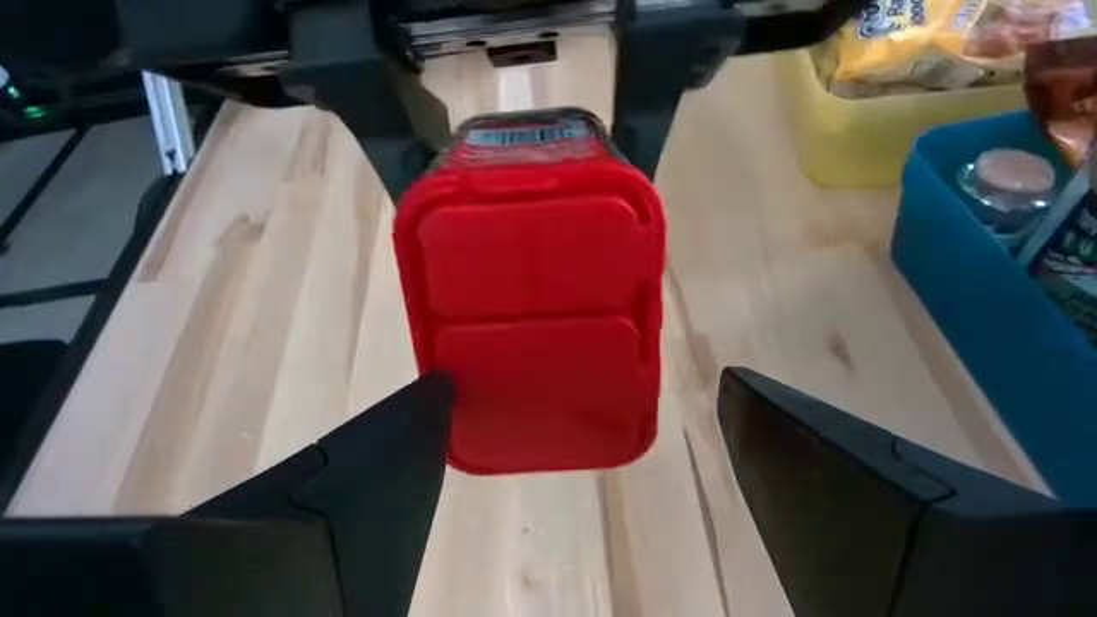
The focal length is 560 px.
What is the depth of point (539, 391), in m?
0.112
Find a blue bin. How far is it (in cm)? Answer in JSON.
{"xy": [1025, 353], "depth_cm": 21.8}
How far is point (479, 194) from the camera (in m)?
0.099
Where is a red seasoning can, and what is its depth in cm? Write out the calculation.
Position in the image: (532, 223)
Endpoints: (404, 297), (659, 284)
Span in pixels = sqrt((659 - 404)**2 + (297 - 284)**2) = 255 px
Physical span ~ 4.8 cm
Depth = focal length * physical span / span in pixels = 560 * 4.8 / 255 = 10.5 cm
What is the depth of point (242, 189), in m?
0.447
